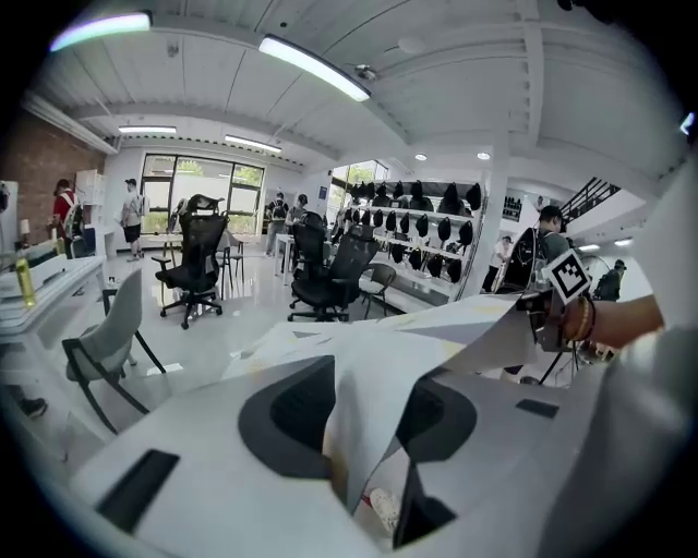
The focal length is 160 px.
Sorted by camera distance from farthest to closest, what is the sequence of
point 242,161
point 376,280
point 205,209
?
point 242,161, point 376,280, point 205,209

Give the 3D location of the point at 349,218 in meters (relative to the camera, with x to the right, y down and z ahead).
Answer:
(-0.041, -0.987, 2.672)

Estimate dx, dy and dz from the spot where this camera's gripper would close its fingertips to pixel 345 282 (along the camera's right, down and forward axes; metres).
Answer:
(-0.061, -0.008, 1.162)

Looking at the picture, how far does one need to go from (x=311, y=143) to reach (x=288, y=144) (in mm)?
614

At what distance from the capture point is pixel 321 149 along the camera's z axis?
3.114 meters

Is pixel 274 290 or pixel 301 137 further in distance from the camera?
pixel 301 137

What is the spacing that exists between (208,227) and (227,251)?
72.0cm

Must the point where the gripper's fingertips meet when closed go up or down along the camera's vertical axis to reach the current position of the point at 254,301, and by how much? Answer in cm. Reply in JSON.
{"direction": "down", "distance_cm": 25.2}

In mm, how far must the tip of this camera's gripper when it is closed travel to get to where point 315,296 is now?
1263

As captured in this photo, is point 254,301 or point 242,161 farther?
point 242,161

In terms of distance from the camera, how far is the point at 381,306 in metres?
2.436

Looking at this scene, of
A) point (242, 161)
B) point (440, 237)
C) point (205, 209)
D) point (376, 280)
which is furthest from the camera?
point (242, 161)

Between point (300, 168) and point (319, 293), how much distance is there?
15.219 ft

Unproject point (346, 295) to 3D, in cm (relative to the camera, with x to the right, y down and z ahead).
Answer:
(-4.8, 15.7, 135.6)

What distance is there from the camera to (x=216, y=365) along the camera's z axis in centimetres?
92.2

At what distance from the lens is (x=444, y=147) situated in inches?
75.84

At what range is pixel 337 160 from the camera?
348.0 cm

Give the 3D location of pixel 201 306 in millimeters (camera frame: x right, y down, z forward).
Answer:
(-1672, 331, 1434)

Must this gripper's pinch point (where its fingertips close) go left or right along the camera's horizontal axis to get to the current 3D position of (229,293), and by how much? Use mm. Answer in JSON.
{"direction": "left", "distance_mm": 1622}

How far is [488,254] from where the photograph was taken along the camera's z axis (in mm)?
1751

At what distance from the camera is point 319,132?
2542mm

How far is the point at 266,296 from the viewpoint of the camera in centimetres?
205.4

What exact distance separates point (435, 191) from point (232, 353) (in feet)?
9.508

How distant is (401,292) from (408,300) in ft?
0.987

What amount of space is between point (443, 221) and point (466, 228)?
261mm

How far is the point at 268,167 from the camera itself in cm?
375.2
